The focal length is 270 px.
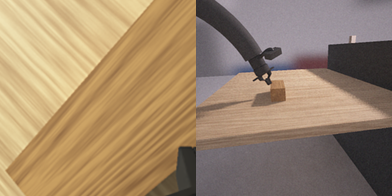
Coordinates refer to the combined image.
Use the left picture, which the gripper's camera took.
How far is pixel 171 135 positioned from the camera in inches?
4.29

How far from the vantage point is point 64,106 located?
12.8 cm

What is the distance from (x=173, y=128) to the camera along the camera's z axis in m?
0.11

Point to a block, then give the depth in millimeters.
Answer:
(175, 80), 106 millimeters

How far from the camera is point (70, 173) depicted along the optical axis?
5.15 inches

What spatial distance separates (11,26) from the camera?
0.644 ft

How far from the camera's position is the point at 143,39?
10.9cm

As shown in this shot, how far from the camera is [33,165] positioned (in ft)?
0.46
